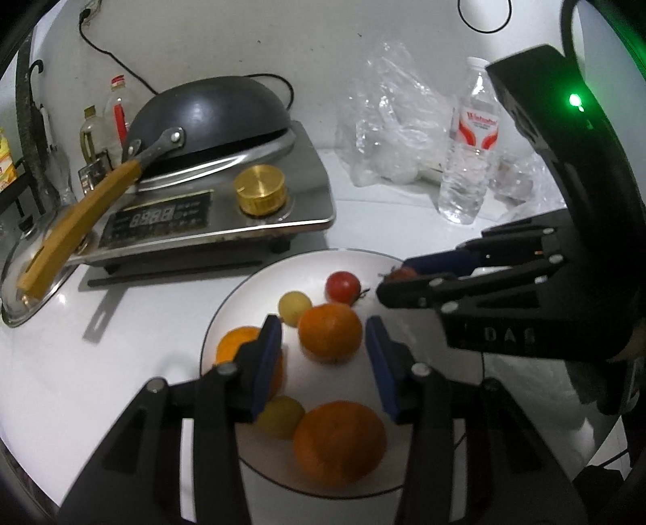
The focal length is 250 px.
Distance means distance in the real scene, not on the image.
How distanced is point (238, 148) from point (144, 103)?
0.451 metres

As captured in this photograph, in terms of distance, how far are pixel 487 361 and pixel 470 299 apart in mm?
113

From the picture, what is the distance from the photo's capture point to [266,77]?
0.433 m

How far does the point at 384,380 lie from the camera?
0.255 feet

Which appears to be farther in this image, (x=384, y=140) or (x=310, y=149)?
(x=384, y=140)

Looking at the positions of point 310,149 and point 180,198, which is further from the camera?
point 310,149

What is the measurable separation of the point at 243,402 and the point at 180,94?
35.7 centimetres

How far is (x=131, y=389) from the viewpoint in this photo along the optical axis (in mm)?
131

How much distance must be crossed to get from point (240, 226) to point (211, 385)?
0.132 m

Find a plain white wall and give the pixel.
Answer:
(282, 36)

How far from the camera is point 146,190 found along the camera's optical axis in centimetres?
20.7

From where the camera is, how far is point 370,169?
0.368 m

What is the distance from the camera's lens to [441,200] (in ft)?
1.005

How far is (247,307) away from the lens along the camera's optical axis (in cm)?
16.9

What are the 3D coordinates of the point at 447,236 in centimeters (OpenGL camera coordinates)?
(15.5, 3.0, -27.7)

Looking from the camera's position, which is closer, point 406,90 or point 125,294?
point 125,294

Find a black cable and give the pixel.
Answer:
(104, 52)

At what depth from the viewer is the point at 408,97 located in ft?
0.893

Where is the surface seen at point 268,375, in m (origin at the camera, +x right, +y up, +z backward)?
(-0.021, -0.045, -0.088)
